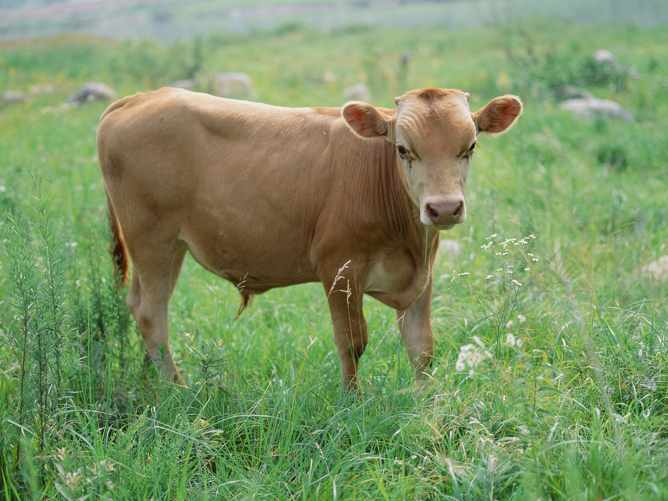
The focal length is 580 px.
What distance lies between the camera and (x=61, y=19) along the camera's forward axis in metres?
63.6

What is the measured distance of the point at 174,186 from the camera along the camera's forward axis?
3590mm

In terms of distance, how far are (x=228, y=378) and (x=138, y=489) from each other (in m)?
0.94

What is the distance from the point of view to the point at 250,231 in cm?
350

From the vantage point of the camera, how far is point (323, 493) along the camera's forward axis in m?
2.48

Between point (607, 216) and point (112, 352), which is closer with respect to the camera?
point (112, 352)

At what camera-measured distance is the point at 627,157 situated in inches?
286

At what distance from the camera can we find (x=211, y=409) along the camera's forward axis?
3147 mm

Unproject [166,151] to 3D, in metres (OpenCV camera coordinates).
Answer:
(-1.04, -0.61, 3.60)

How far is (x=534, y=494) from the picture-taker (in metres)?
2.17

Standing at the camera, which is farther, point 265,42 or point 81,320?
point 265,42

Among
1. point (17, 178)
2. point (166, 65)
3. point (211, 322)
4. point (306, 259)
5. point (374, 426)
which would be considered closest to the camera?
point (374, 426)

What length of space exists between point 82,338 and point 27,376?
69cm

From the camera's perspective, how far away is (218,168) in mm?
3538

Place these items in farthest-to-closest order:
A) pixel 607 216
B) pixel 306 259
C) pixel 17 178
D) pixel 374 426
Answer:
pixel 17 178, pixel 607 216, pixel 306 259, pixel 374 426

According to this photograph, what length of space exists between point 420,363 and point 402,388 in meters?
0.23

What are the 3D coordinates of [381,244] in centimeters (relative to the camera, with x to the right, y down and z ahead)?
(27, -3, 327)

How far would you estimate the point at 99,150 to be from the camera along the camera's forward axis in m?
3.86

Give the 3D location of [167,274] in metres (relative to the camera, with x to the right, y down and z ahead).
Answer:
(-1.09, 0.16, 3.80)

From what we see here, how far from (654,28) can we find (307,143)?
69.3 ft

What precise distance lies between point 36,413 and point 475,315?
8.95ft

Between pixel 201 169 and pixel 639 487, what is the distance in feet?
9.14

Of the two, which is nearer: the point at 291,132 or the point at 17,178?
the point at 291,132
